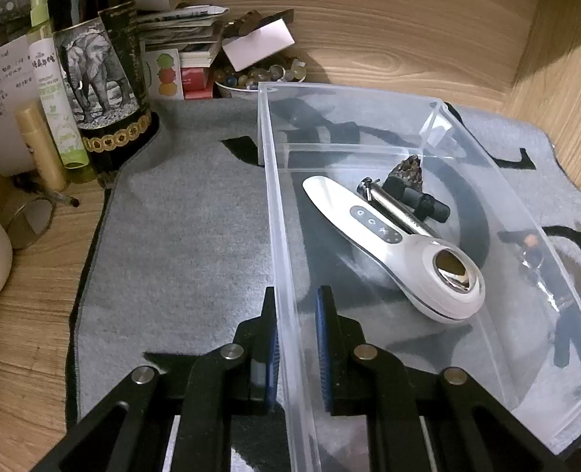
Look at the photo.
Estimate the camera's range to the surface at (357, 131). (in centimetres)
The camera is 23.8 cm from the surface at (357, 131).
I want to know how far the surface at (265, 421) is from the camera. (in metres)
I'd say 0.129 m.
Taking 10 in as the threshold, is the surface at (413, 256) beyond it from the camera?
No.
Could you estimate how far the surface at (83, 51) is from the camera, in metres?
It's roughly 0.131 m from the lens.
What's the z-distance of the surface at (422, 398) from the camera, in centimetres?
It's about 6.3 cm away.
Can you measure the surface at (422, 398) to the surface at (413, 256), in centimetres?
Roughly 10.8 cm in a straight line.
